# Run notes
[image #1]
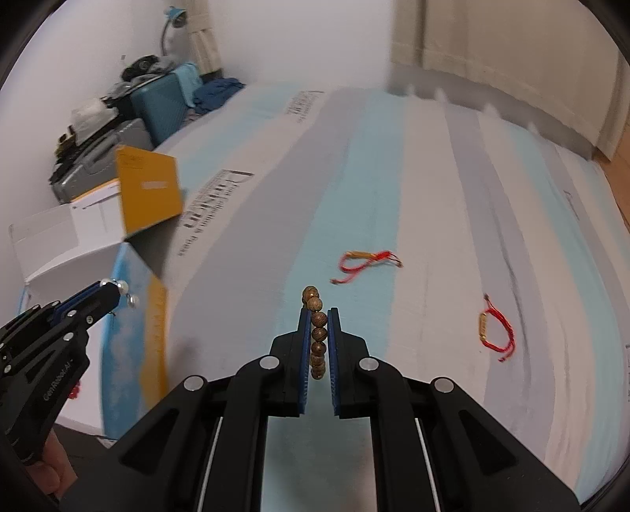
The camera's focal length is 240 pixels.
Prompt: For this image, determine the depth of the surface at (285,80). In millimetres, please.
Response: Depth: 915 mm.

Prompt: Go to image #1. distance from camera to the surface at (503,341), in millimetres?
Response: About 254 mm.

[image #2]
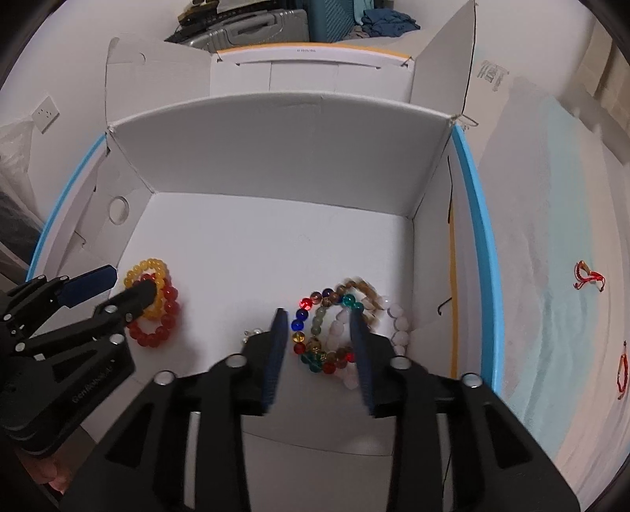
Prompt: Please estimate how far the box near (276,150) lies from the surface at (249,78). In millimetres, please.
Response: My estimate is 258 mm.

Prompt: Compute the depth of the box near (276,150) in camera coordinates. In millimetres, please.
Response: 187 mm.

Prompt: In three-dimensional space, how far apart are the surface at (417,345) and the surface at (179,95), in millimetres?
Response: About 429 mm apart.

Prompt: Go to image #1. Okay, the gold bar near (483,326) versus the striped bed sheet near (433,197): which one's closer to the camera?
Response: That would be the gold bar.

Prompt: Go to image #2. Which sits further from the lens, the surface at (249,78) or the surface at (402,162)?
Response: The surface at (249,78) lies farther out.

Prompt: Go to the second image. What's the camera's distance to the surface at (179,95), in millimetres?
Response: The camera is 259 mm from the surface at (179,95).

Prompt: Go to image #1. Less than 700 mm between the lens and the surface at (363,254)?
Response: Yes

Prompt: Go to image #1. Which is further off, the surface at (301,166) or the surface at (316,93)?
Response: It would be the surface at (316,93).

